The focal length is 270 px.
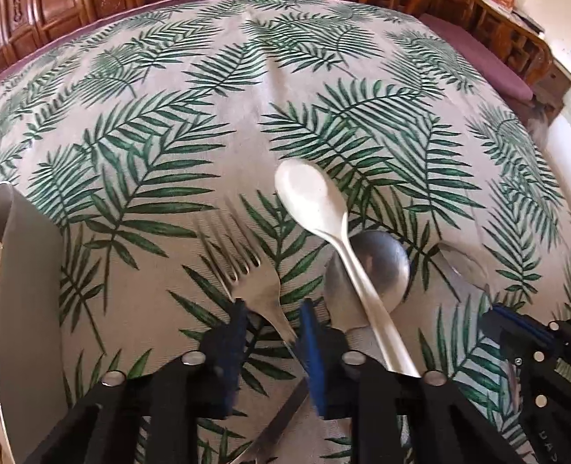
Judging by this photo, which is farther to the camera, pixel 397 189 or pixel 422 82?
pixel 422 82

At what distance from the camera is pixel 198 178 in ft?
0.53

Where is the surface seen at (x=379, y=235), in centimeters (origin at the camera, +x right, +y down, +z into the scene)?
(4.9, 0.2, 13.5)

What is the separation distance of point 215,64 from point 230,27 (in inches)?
4.18

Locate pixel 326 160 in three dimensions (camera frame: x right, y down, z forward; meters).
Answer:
(0.028, -0.048, 0.175)

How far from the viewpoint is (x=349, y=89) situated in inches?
8.50

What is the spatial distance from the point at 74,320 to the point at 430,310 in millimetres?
206

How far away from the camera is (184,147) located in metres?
0.17

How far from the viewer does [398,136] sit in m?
0.19

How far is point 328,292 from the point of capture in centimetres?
13.4

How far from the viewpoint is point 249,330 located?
125mm

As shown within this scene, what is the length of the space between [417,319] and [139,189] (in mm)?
185

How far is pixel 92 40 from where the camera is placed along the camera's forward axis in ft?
0.91

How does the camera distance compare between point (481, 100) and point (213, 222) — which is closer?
point (213, 222)

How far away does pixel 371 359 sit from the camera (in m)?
0.07

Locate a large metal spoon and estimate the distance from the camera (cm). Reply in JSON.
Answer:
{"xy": [380, 266], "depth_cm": 13.2}

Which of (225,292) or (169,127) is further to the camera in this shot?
(169,127)

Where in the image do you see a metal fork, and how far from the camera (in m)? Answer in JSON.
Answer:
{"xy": [250, 281], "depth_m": 0.136}

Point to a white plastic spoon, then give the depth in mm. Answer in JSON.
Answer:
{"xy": [309, 200], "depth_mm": 144}

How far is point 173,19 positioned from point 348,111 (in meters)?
0.33

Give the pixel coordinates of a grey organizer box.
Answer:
[23, 292]
